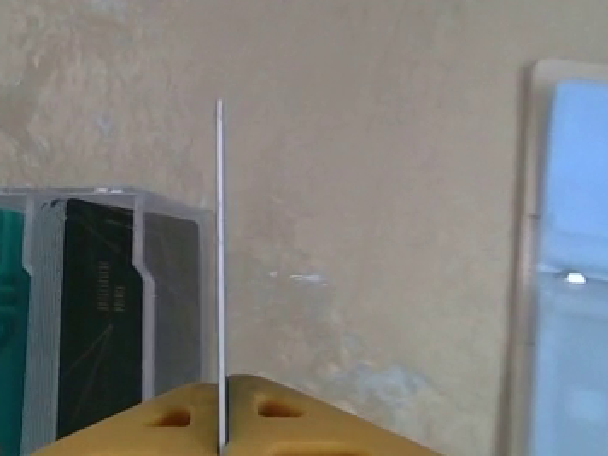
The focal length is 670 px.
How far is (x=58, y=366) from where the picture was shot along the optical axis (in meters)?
0.182

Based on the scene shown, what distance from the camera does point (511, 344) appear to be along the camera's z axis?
234mm

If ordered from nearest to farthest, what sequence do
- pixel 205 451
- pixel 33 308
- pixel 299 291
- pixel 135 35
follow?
1. pixel 205 451
2. pixel 33 308
3. pixel 299 291
4. pixel 135 35

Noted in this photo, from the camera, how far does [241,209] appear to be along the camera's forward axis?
24.4cm

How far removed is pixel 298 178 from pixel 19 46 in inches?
5.09

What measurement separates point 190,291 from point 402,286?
7.3cm

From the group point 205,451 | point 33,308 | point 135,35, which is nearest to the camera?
point 205,451

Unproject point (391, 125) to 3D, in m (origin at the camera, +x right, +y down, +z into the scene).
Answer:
(0.032, -0.038, 0.250)

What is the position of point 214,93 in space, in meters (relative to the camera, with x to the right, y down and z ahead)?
(-0.035, -0.052, 0.253)

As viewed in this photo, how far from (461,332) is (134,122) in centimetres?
14.1

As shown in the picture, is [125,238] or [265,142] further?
[265,142]

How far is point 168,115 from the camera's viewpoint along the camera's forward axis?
0.252m

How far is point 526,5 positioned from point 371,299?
0.127 meters

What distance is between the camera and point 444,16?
0.258m

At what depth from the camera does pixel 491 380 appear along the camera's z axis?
0.764 feet

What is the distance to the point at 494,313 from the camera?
0.778 feet

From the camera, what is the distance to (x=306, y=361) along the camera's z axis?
0.767 feet

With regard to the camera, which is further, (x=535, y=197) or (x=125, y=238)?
(x=535, y=197)

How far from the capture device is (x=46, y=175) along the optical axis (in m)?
0.248

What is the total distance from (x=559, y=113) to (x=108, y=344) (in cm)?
17.3

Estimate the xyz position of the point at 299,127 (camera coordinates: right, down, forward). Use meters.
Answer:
(-0.002, -0.038, 0.250)

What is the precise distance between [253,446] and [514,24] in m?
0.226
